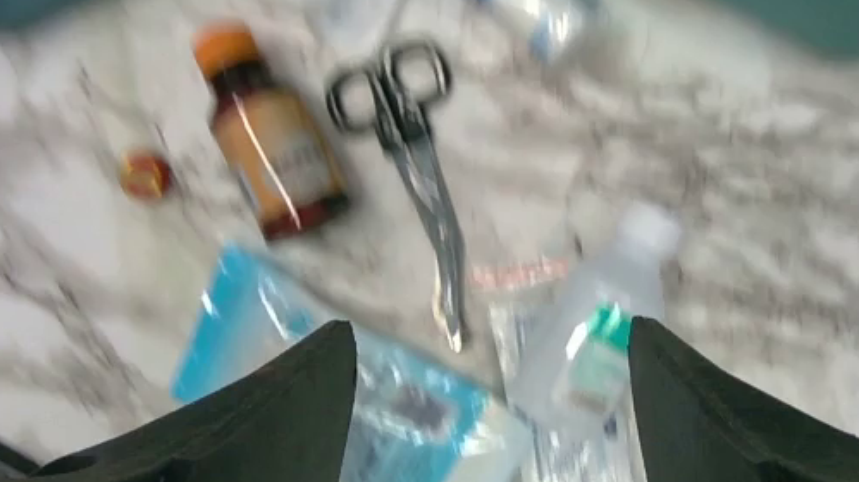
**Question:** 0.02 m wide hole, the brown bottle pass or not
**Answer:** Nope.

**Question:** Can u tell how long the brown bottle is
[meters]
**Answer:** 0.10 m.

**Question:** How far is the small packet located at 434,453 from where the picture was taken? [meters]
**Answer:** 0.32 m.

